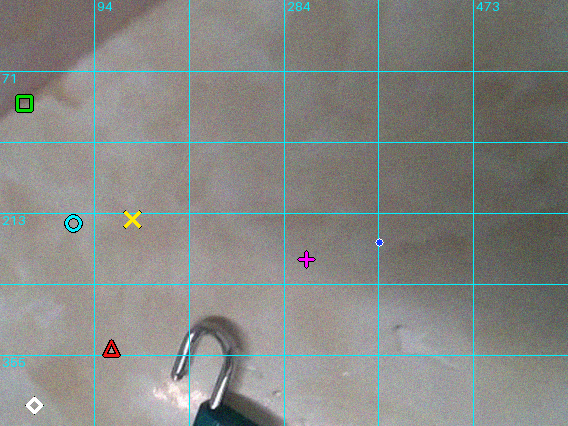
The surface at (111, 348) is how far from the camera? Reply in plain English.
Its depth is about 18.8 cm.

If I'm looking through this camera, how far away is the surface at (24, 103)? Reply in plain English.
About 20.2 cm from the camera.

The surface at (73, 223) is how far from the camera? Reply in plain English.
It's about 19.3 cm away.

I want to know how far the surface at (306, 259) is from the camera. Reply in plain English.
It's roughly 16.1 cm from the lens.

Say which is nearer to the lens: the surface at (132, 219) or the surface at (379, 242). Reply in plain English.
It looks like the surface at (379, 242) is nearer.

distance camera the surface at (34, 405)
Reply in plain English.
It's roughly 20.1 cm from the lens.

